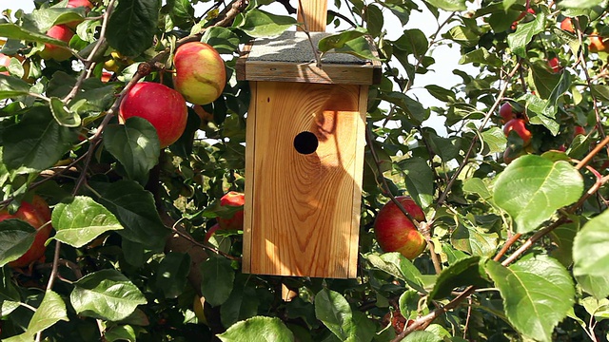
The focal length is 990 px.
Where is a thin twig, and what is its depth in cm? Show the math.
Pixel: (476, 137)
Edges: (438, 205), (520, 61)
Size in pixels = √((520 − 438)² + (205 − 61)²) = 166 px
Actual size ≈ 23.0 cm
Distance = focal length × actual size ÷ size in pixels = 990 × 23.0 ÷ 166 = 137.2 cm
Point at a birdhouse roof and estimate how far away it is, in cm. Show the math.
Pixel: (304, 62)
Edges: (243, 56), (380, 69)
Size in pixels = √((380 − 243)² + (69 − 56)²) = 138 px
Actual size ≈ 15.9 cm
Distance = focal length × actual size ÷ size in pixels = 990 × 15.9 ÷ 138 = 114.1 cm
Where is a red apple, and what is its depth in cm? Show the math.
Pixel: (156, 109)
Edges: (128, 91), (185, 127)
Size in pixels = √((185 − 128)² + (127 − 91)²) = 67 px
Actual size ≈ 7.4 cm
Distance = focal length × actual size ÷ size in pixels = 990 × 7.4 ÷ 67 = 109.3 cm
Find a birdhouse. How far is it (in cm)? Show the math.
Pixel: (304, 157)
Edges: (302, 275), (304, 33)
Size in pixels = √((304 − 302)² + (275 − 33)²) = 242 px
Actual size ≈ 29.1 cm
Distance = focal length × actual size ÷ size in pixels = 990 × 29.1 ÷ 242 = 119.0 cm
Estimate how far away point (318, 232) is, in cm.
120.5
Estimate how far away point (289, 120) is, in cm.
118.3
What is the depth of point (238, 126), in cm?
141.7
